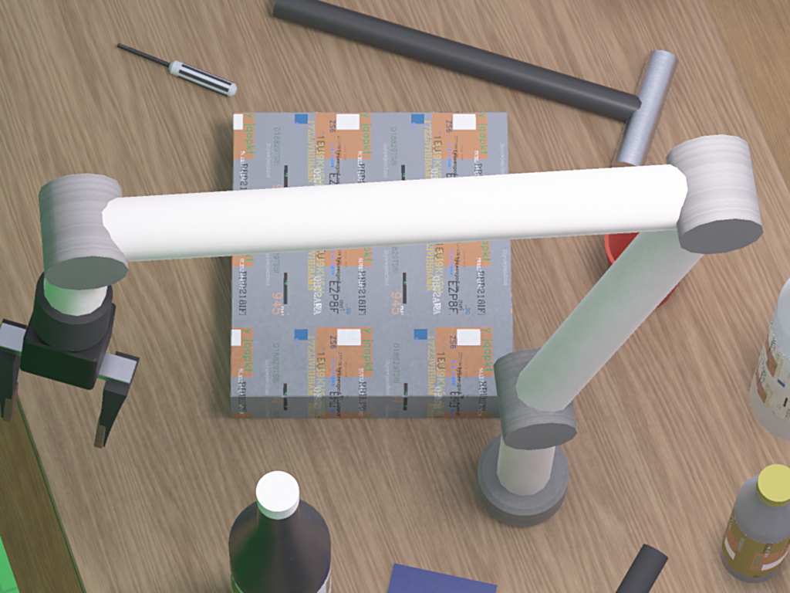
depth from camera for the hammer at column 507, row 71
around 9.1 ft
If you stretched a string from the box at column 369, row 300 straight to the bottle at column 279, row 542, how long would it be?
around 1.1 ft
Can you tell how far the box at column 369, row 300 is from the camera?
around 8.8 ft
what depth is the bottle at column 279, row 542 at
around 7.9 ft
